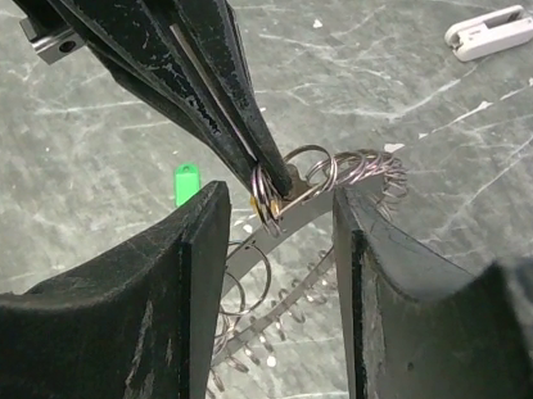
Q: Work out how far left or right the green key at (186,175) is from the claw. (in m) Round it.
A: 0.10 left
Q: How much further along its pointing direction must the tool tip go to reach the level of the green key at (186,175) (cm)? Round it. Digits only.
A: 18
